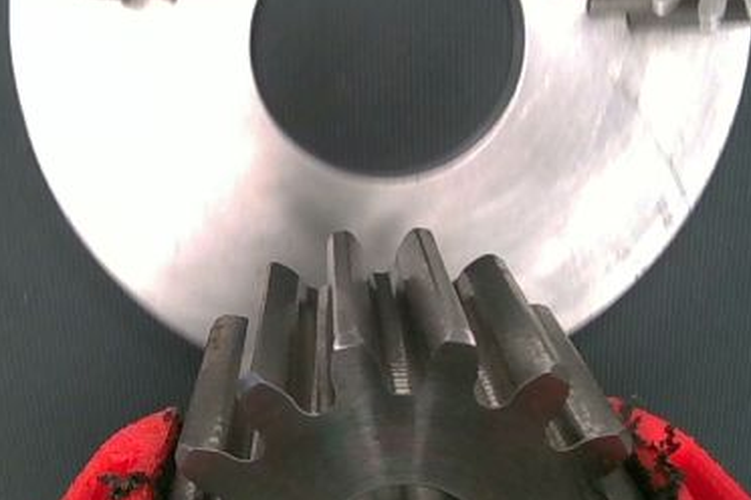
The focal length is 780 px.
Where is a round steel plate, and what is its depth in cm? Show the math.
Location: (168, 164)
Opposite edges: (15, 52), (748, 28)
Size in pixels = √((748 − 15)² + (52 − 28)²) = 733 px
Real size ≈ 13.5 cm
Depth = focal length × real size / size in pixels = 780 × 13.5 / 733 = 14.4 cm
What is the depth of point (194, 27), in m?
0.14
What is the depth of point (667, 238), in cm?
15.4
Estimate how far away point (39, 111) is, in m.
0.14
